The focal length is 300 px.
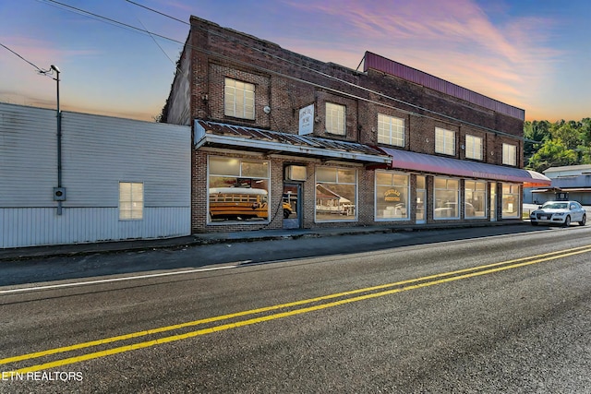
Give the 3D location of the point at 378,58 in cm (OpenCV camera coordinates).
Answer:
(503, -843, 1808)

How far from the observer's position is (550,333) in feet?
12.6

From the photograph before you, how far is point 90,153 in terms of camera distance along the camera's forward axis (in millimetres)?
10992

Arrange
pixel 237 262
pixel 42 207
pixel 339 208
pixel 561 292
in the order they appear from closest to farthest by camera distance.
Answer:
1. pixel 561 292
2. pixel 237 262
3. pixel 42 207
4. pixel 339 208

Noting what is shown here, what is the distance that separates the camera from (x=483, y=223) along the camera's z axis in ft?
69.5

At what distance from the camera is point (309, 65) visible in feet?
51.4

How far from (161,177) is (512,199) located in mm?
28432

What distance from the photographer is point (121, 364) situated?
3021 mm

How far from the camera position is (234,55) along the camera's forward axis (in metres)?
13.8

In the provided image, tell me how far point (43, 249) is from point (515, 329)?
12.3 m

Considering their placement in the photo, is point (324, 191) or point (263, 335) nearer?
point (263, 335)

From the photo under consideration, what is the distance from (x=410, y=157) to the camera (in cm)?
1817

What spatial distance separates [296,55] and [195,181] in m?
8.32

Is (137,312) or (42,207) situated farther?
(42,207)

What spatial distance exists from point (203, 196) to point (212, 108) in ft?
13.1

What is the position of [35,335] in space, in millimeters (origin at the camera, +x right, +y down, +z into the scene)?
(-3253, 1734, 3719)

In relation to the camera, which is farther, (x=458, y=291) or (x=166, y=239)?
(x=166, y=239)

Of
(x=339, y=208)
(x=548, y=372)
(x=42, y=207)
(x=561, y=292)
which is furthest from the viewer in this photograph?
(x=339, y=208)

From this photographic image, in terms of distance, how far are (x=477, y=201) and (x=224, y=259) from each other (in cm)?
2227

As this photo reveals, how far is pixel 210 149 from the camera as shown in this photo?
12938 mm

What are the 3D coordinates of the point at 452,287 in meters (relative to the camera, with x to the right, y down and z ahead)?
(3.03, 1.75, 5.76)

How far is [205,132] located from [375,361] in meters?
10.0

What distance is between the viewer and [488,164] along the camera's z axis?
24.1 metres
